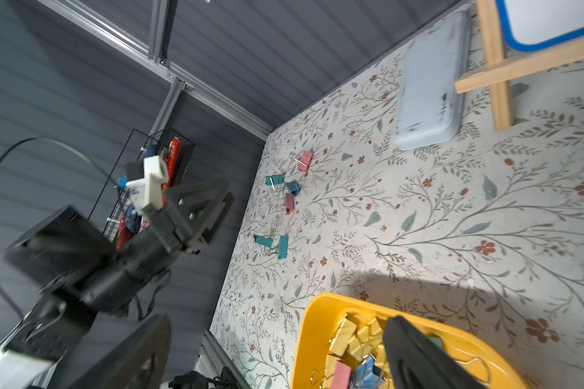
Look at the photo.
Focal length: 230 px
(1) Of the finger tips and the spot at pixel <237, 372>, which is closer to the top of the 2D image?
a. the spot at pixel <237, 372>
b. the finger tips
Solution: b. the finger tips
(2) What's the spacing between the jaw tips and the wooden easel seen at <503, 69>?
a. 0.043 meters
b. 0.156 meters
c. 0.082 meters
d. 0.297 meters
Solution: d. 0.297 meters
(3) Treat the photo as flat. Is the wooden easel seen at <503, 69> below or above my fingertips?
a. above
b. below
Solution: a. above
